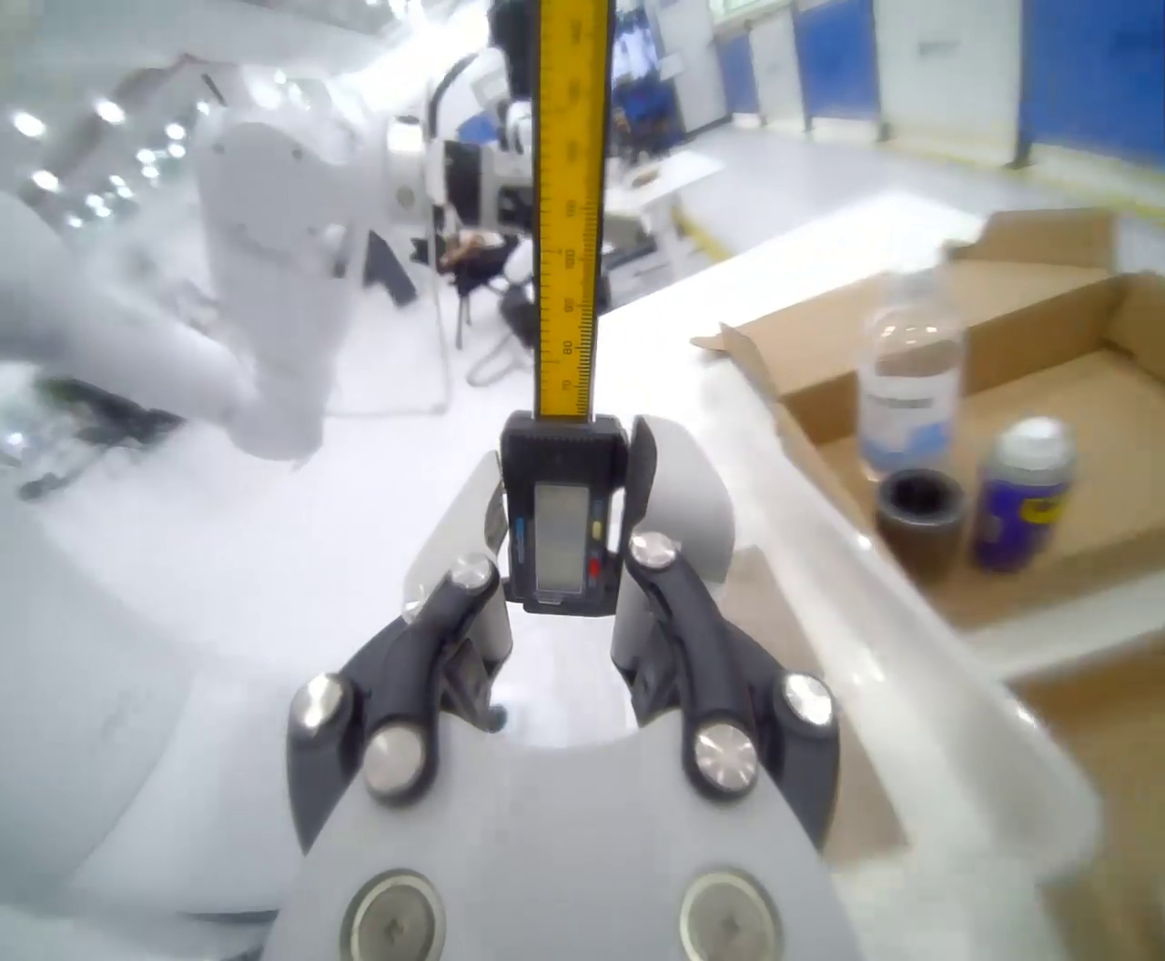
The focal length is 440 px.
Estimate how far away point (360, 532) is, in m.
1.93
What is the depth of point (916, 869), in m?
0.20
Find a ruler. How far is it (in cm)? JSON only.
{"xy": [576, 31], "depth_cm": 7.6}
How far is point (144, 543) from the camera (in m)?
2.46
